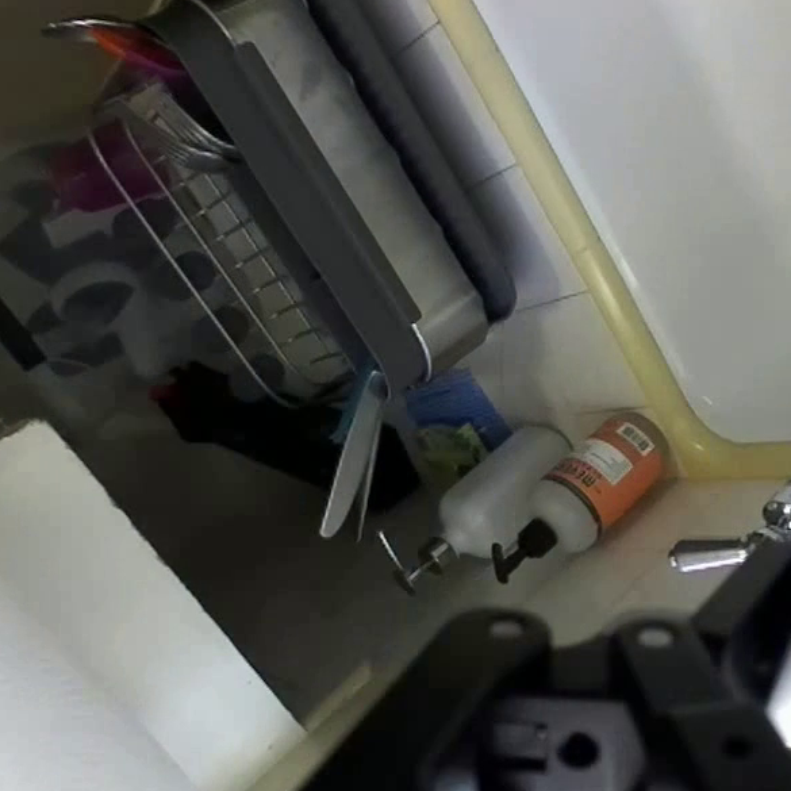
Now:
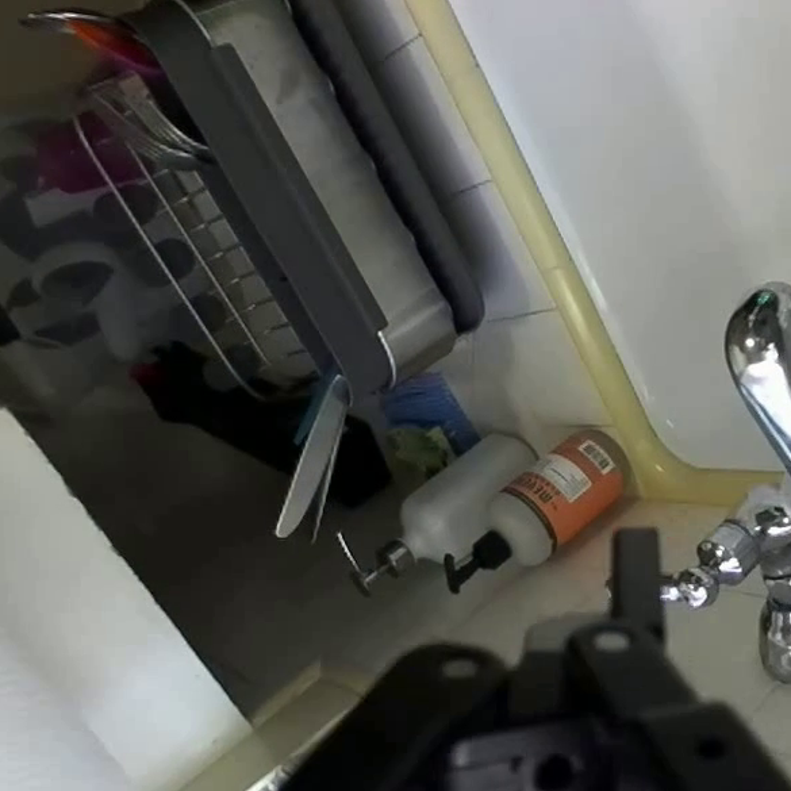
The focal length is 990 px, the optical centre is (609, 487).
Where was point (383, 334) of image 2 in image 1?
[417, 326]
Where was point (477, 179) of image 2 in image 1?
[502, 165]
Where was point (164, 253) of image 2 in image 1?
[185, 266]
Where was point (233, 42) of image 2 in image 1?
[253, 40]
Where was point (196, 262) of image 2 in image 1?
[217, 274]
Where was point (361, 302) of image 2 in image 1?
[394, 295]
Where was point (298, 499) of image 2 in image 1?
[341, 496]
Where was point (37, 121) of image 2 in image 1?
[48, 145]
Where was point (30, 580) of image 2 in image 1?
[80, 593]
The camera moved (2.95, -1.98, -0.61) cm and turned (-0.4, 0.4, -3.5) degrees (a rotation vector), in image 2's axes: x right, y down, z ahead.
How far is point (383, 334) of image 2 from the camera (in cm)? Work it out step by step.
In image 1: (417, 326)
Lens distortion: small
With the camera's turn undone = (417, 326) rotated by (0.4, -0.4, 3.5) degrees = (420, 307)
Disparity in x = 420 - 383 = 37 px
Pixels from centre = 420 - 609 = -189 px
Depth = (focal length × move right - pixels from centre × move ahead) / disparity = (990 × 2.95 - (-189) × (-0.61)) / 37 = (2920.5 - 115.29) / 37 = 2805.21 / 37 = 75.8 cm
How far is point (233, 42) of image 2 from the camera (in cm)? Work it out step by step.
In image 1: (253, 40)
Lens distortion: small
With the camera's turn undone = (253, 40) rotated by (0.4, -0.4, 3.5) degrees = (272, 9)
Disparity in x = 272 - 233 = 39 px
Pixels from centre = 272 - 609 = -337 px
Depth = (focal length × move right - pixels from centre × move ahead) / disparity = (990 × 2.95 - (-337) × (-0.61)) / 39 = (2920.5 - 205.57) / 39 = 2714.93 / 39 = 69.6 cm
